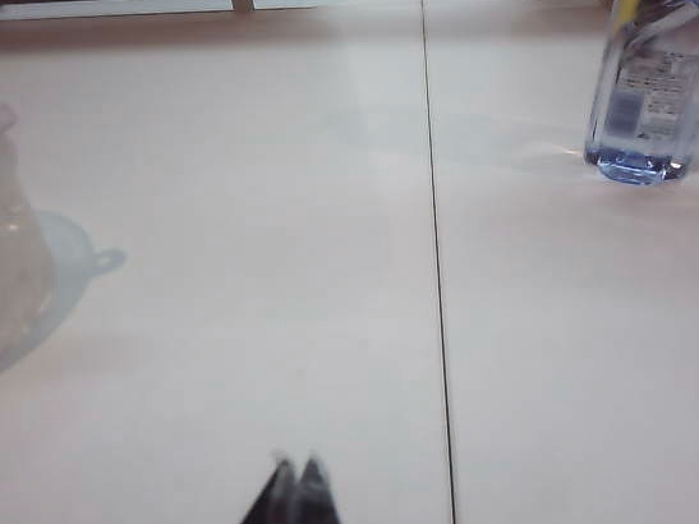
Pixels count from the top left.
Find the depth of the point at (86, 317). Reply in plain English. Around 29.7 centimeters.
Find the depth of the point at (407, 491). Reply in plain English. Around 21.6 centimeters.
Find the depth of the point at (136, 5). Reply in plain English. Around 67.4 centimeters.
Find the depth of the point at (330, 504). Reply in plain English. Around 21.5 centimeters.
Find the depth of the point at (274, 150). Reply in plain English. Around 41.2 centimeters.
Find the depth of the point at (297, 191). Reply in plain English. Around 37.2 centimeters.
